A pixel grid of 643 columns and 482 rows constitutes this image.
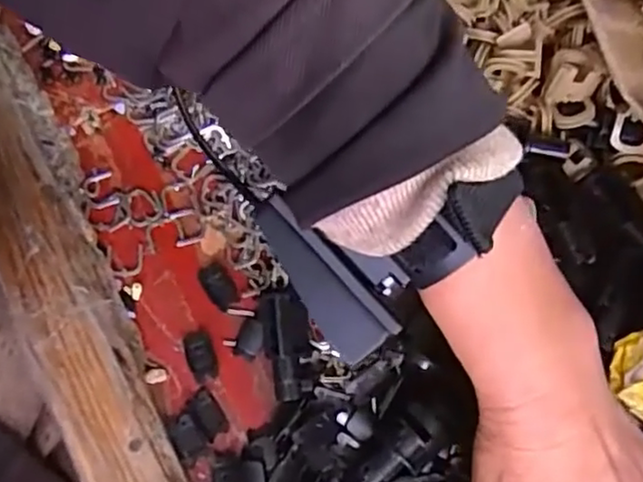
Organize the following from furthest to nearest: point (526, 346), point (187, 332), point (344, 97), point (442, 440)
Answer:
point (187, 332) → point (442, 440) → point (526, 346) → point (344, 97)

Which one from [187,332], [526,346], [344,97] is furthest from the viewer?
[187,332]

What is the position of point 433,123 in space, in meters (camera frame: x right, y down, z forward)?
(0.032, -0.034, 0.186)

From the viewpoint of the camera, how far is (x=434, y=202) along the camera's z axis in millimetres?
191

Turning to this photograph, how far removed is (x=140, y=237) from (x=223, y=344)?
0.073 meters

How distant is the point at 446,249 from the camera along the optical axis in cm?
20.6

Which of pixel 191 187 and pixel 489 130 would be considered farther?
pixel 191 187

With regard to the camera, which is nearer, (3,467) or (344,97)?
(344,97)

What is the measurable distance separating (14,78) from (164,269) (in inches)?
5.51

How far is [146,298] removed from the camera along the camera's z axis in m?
0.341

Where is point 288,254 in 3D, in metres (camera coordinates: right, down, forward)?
(-0.012, 0.005, 0.243)

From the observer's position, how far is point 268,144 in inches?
8.21

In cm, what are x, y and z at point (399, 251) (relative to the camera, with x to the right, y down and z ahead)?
(2.5, 0.3, 20.5)

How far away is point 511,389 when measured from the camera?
226 millimetres

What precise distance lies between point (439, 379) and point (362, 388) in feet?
0.123

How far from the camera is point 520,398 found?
0.742 feet

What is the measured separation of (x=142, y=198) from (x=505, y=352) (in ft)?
0.702

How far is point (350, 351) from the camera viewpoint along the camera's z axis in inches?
9.55

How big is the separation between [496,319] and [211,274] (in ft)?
0.554

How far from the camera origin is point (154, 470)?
307mm

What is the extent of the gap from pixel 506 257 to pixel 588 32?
0.191 meters

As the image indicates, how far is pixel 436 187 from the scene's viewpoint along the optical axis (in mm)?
190
